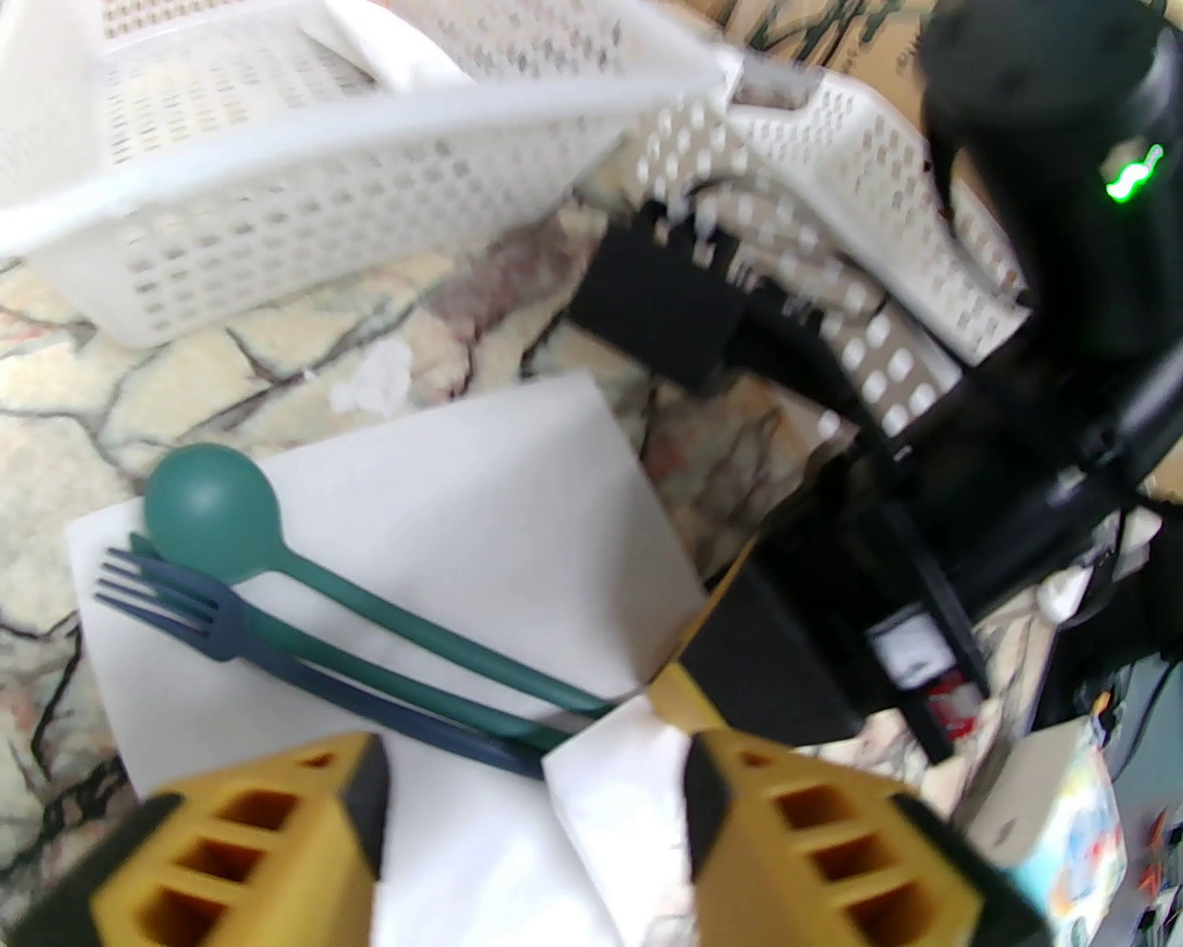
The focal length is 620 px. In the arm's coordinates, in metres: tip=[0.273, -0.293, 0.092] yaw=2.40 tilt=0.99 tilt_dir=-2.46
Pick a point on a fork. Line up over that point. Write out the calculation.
Fork: pixel (195, 609)
Going straight down, the gripper lands at: (445, 747)
Gap right in the image ≈ -0.074 m
Gap up in the image ≈ 0.032 m
Image right, in the arm's axes = (cos(yaw), sin(yaw)) = (cos(2.40), sin(2.40)) = (-0.737, 0.675)
Image up, in the arm's axes = (-sin(yaw), cos(yaw)) = (-0.675, -0.737)
Move = gap right * image right + gap up * image up = -0.074 * (-0.737, 0.675) + 0.032 * (-0.675, -0.737) = (0.033, -0.074) m
Goal = tip + move = (0.273, -0.293) + (0.033, -0.074) = (0.306, -0.367) m
Distance to move = sqrt(0.033^2 + (-0.074)^2) = 0.081 m
Lined up already (within 0.02 m)? 0.081 >= 0.02, so no
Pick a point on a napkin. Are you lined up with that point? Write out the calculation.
Napkin: pixel (506, 518)
Going straight down, the gripper lands at: (445, 747)
Gap right in the image ≈ 0.020 m
Gap up in the image ≈ 0.074 m
Image right, in the arm's axes = (cos(yaw), sin(yaw)) = (cos(2.40), sin(2.40)) = (-0.737, 0.675)
Image up, in the arm's axes = (-sin(yaw), cos(yaw)) = (-0.675, -0.737)
Move = gap right * image right + gap up * image up = 0.020 * (-0.737, 0.675) + 0.074 * (-0.675, -0.737) = (-0.065, -0.041) m
Goal = tip + move = (0.273, -0.293) + (-0.065, -0.041) = (0.208, -0.334) m
Distance to move = sqrt((-0.065)^2 + (-0.041)^2) = 0.077 m
Lined up (within 0.02 m)? 0.077 >= 0.02, so no
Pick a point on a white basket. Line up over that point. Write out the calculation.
White basket: pixel (199, 166)
Going straight down, the gripper lands at: (445, 747)
Gap right in the image ≈ -0.071 m
Gap up in the image ≈ 0.100 m
Image right, in the arm's axes = (cos(yaw), sin(yaw)) = (cos(2.40), sin(2.40)) = (-0.737, 0.675)
Image up, in the arm's axes = (-sin(yaw), cos(yaw)) = (-0.675, -0.737)
Move = gap right * image right + gap up * image up = -0.071 * (-0.737, 0.675) + 0.100 * (-0.675, -0.737) = (-0.015, -0.122) m
Goal = tip + move = (0.273, -0.293) + (-0.015, -0.122) = (0.258, -0.415) m
Distance to move = sqrt((-0.015)^2 + (-0.122)^2) = 0.123 m
Lined up already (within 0.02 m)? 0.123 >= 0.02, so no
